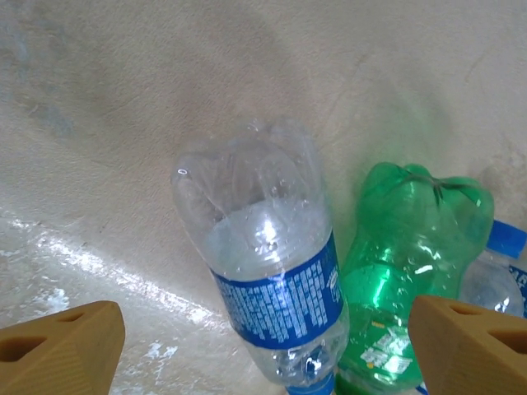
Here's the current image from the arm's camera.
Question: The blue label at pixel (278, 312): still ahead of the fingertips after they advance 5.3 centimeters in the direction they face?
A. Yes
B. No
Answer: B.

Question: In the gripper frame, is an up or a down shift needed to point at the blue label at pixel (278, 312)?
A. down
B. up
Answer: A.

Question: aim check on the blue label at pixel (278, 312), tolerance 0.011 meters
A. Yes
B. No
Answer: B.

